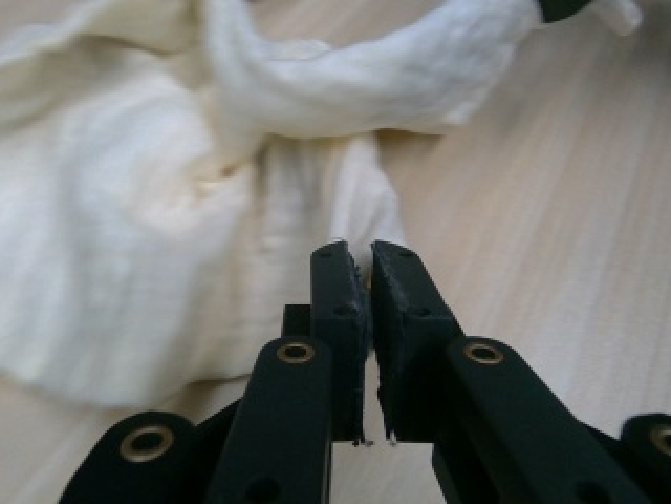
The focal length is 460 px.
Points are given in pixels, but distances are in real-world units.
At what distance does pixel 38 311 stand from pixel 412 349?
0.12 metres

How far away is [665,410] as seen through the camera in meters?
0.15

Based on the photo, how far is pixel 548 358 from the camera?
0.502 feet

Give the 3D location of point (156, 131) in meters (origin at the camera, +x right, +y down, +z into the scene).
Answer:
(-0.059, -0.040, 0.147)

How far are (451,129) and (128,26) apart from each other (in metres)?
0.13

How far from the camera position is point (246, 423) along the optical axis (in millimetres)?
59

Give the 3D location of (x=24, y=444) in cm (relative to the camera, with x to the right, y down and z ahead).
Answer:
(-9.0, 5.6, 12.7)

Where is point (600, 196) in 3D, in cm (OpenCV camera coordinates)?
(10.8, -2.3, 18.9)

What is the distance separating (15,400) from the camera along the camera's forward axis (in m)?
0.13

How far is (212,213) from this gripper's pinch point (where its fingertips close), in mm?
62

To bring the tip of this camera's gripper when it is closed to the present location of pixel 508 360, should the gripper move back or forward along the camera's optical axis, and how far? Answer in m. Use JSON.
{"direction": "back", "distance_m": 0.042}

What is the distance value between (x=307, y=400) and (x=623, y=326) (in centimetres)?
14.4

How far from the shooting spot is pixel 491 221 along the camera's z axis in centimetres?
17.8

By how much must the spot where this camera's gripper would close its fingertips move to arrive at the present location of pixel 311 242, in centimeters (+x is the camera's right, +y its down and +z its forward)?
(-1.5, -1.0, 5.0)

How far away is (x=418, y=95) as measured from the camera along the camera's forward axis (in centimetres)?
15.3

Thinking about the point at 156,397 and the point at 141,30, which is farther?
the point at 141,30

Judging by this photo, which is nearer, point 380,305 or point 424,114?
point 380,305

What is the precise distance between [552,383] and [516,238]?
5.4 cm

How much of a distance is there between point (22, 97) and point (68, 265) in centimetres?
8.0

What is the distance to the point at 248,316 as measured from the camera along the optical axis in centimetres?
14.2

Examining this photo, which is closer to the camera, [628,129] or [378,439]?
[378,439]

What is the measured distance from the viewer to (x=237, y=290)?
5.73 inches

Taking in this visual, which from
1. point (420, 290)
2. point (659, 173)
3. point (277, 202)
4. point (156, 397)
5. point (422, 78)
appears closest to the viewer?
point (420, 290)

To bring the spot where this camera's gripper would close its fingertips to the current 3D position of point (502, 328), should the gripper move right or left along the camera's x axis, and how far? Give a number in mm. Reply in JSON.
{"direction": "right", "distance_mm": 50}

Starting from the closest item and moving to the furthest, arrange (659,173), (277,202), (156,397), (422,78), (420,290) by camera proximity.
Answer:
(420,290) → (156,397) → (422,78) → (277,202) → (659,173)

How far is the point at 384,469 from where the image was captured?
132mm

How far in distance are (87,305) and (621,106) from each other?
23.9cm
